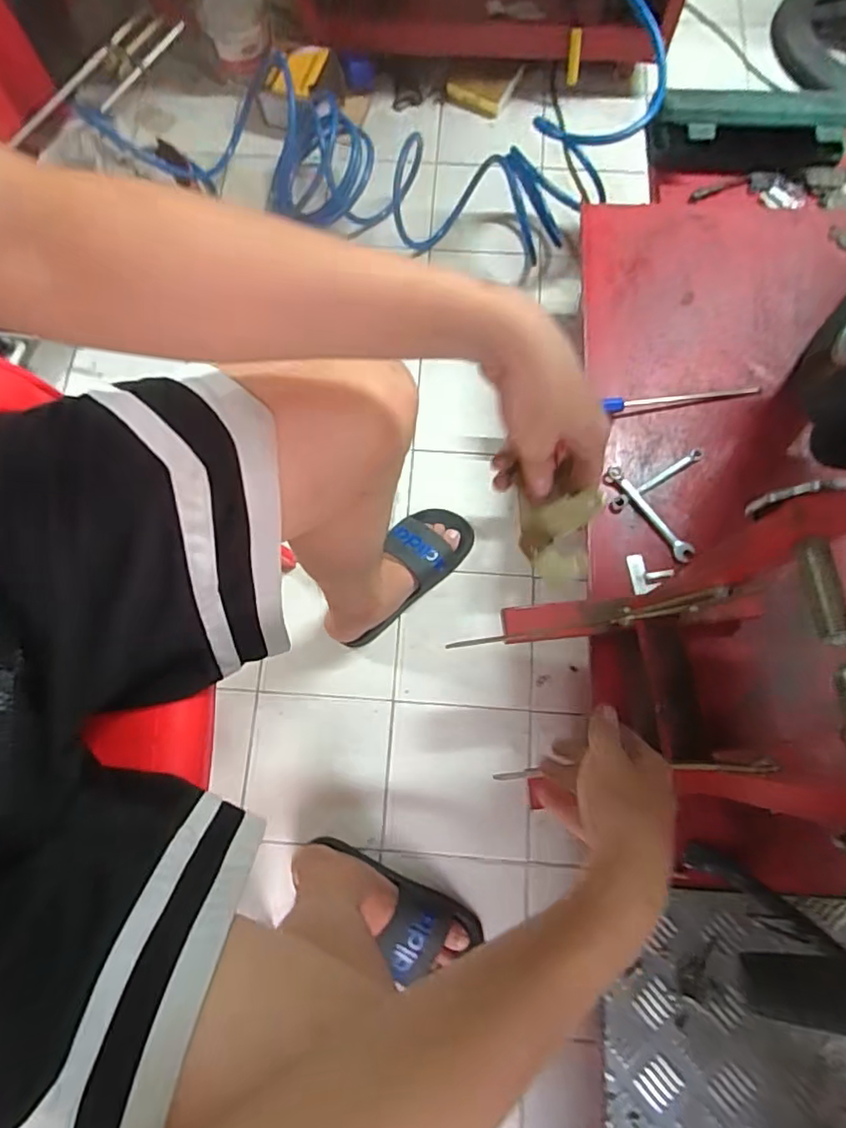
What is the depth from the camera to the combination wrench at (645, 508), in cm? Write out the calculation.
Edges: (685, 457), (685, 564)
Physical size across the line of sight ≈ 13.1 cm
Apparent size = 564 − 457 = 107 px
Focal length ≈ 580 px
Depth = focal length × physical size ÷ apparent size = 580 × 13.1 ÷ 107 = 71.0 cm
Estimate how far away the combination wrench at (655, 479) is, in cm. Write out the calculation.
Edges: (609, 506), (700, 450)
Physical size across the line of sight ≈ 13.4 cm
Apparent size = √((700 − 609)² + (506 − 450)²) = 107 px
Depth = focal length × physical size ÷ apparent size = 580 × 13.4 ÷ 107 = 72.6 cm
